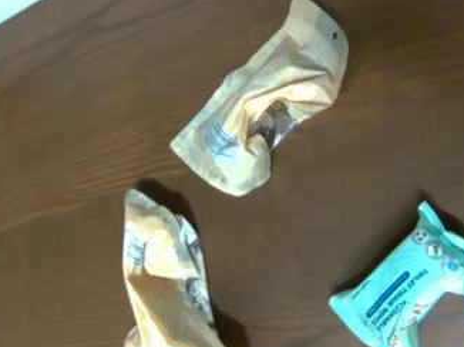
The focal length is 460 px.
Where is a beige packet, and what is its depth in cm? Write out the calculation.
Position in the image: (282, 87)
Edge pixels: (205, 178), (335, 22)
Apparent span = sqrt((335 - 205)^2 + (178 - 22)^2) = 203 px
Real span: about 20.5 cm
Distance from the camera = focal length * real span / apparent span = 460 * 20.5 / 203 = 46.5 cm
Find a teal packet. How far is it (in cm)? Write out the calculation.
Position in the image: (424, 270)
Edge pixels: (366, 342), (463, 239)
Apparent span = sqrt((463 - 366)^2 + (342 - 239)^2) = 141 px
Real span: about 11.1 cm
Distance from the camera = focal length * real span / apparent span = 460 * 11.1 / 141 = 36.2 cm
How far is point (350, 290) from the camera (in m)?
0.394
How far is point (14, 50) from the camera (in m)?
0.755
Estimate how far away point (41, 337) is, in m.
0.582
